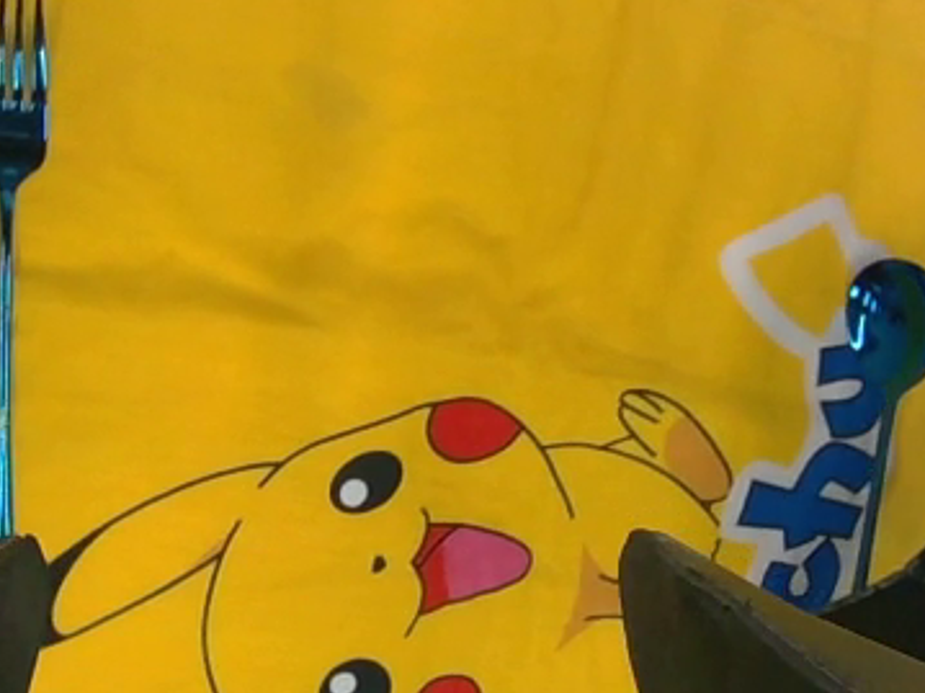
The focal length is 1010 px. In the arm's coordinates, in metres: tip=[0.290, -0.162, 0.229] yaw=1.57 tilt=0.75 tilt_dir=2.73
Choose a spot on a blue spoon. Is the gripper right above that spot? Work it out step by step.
Blue spoon: pixel (895, 302)
Spot straight below the gripper: (124, 376)
Gap right in the picture ≈ 0.335 m
Gap up in the picture ≈ 0.015 m
Picture right, in the arm's axes = (cos(yaw), sin(yaw)) = (cos(1.57), sin(1.57)) = (0.001, 1.000)
Picture up, in the arm's axes = (-sin(yaw), cos(yaw)) = (-1.000, 0.001)
Move = gap right × picture right + gap up × picture up = 0.335 × (0.001, 1.000) + 0.015 × (-1.000, 0.001) = (-0.015, 0.335) m
Target = tip + move = (0.290, -0.162) + (-0.015, 0.335) = (0.275, 0.173) m
Length of the move = √((-0.015)² + 0.335²) = 0.335 m
Lined up (within 0.02 m)? 0.335 ≥ 0.02, so no
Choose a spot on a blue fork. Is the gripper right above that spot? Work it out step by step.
Blue fork: pixel (9, 119)
Spot straight below the gripper: (124, 376)
Gap right in the picture ≈ -0.033 m
Gap up in the picture ≈ 0.083 m
Picture right, in the arm's axes = (cos(yaw), sin(yaw)) = (cos(1.57), sin(1.57)) = (0.001, 1.000)
Picture up, in the arm's axes = (-sin(yaw), cos(yaw)) = (-1.000, 0.001)
Move = gap right × picture right + gap up × picture up = -0.033 × (0.001, 1.000) + 0.083 × (-1.000, 0.001) = (-0.083, -0.033) m
Target = tip + move = (0.290, -0.162) + (-0.083, -0.033) = (0.207, -0.195) m
Length of the move = √((-0.083)² + (-0.033)²) = 0.089 m
Lined up (within 0.02 m)? 0.089 ≥ 0.02, so no
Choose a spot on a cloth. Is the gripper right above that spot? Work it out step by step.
Cloth: pixel (490, 140)
Spot straight below the gripper: (124, 376)
Gap right in the picture ≈ 0.134 m
Gap up in the picture ≈ 0.079 m
Picture right, in the arm's axes = (cos(yaw), sin(yaw)) = (cos(1.57), sin(1.57)) = (0.001, 1.000)
Picture up, in the arm's axes = (-sin(yaw), cos(yaw)) = (-1.000, 0.001)
Move = gap right × picture right + gap up × picture up = 0.134 × (0.001, 1.000) + 0.079 × (-1.000, 0.001) = (-0.079, 0.134) m
Target = tip + move = (0.290, -0.162) + (-0.079, 0.134) = (0.211, -0.028) m
Length of the move = √((-0.079)² + 0.134²) = 0.156 m
Lined up (within 0.02 m)? 0.156 ≥ 0.02, so no
